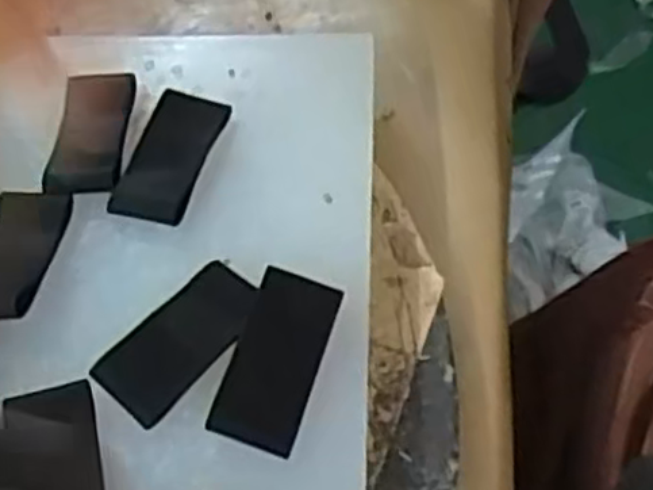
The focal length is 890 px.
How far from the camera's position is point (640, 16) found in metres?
1.40

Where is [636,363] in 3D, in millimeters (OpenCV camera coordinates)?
(138, 53, 405)

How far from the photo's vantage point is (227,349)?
0.30m

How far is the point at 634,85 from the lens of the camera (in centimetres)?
134.3

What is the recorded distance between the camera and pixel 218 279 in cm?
31.2

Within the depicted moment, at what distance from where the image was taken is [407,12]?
1.431 feet

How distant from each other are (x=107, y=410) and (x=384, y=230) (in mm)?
128

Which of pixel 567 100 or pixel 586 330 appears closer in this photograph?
pixel 586 330

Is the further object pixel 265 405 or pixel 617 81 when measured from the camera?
pixel 617 81

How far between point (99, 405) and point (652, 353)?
248 mm

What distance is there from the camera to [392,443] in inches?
12.01

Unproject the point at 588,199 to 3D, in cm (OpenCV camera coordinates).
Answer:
(33.8, -5.8, 117.0)

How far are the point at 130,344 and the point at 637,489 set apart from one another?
0.643 ft

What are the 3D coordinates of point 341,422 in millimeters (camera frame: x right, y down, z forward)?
(5, 57, 288)

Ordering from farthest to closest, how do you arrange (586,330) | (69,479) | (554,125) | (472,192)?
(554,125)
(586,330)
(472,192)
(69,479)

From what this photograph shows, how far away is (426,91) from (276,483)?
0.668 feet

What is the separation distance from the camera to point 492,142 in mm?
396

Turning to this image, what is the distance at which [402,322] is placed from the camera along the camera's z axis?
330 mm

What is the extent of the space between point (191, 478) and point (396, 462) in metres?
0.07

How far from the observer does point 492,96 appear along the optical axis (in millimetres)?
408

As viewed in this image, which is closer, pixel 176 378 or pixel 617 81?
pixel 176 378

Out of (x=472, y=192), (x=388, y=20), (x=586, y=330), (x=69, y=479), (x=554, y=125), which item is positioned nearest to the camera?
(x=69, y=479)

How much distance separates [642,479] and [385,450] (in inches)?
4.25
